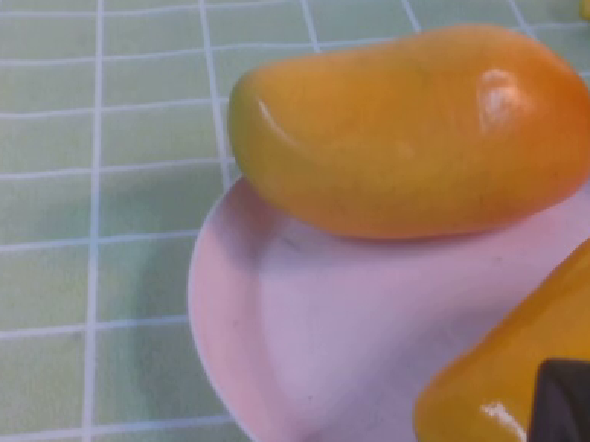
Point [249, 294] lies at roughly 28.9cm from the camera.
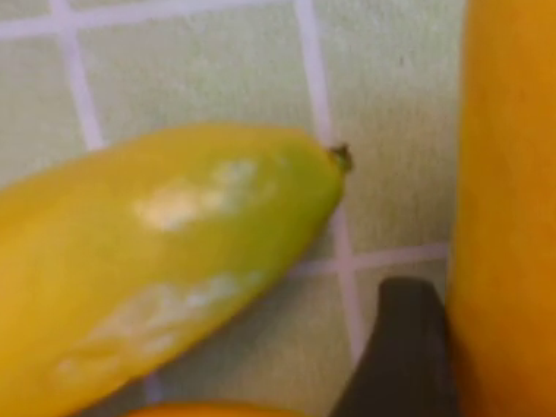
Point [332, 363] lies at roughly 17.3cm from the camera.
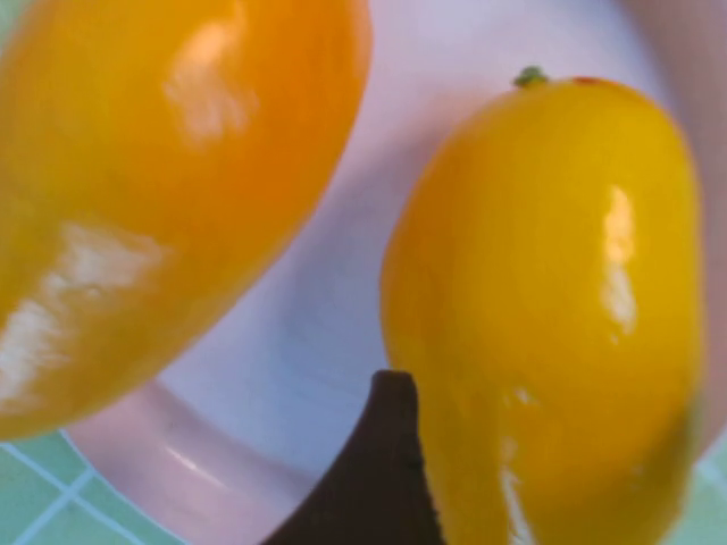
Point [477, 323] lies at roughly 12.4cm from the camera.
